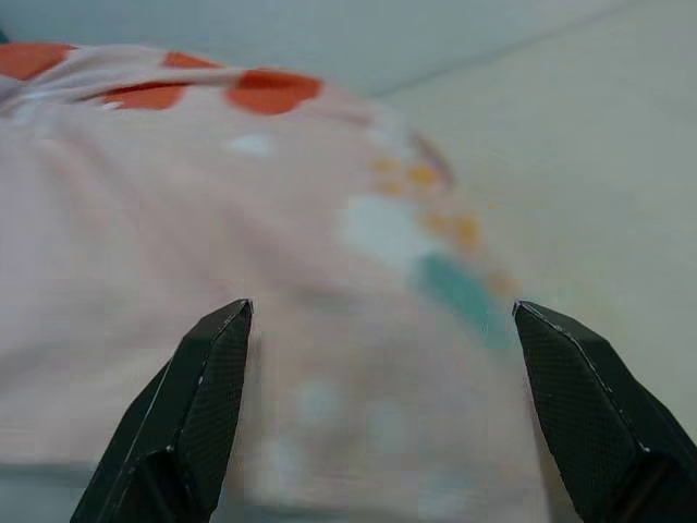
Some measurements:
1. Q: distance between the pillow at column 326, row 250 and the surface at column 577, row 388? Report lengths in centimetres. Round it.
Estimated: 7 centimetres.
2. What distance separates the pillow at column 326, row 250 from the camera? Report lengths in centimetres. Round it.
12 centimetres, roughly.
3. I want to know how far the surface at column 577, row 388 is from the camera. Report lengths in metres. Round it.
That's 0.08 metres.
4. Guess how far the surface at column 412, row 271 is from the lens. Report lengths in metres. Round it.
The surface at column 412, row 271 sits about 0.12 metres away.
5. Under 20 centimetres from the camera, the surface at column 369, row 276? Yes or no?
yes
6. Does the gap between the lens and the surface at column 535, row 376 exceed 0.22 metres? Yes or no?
no
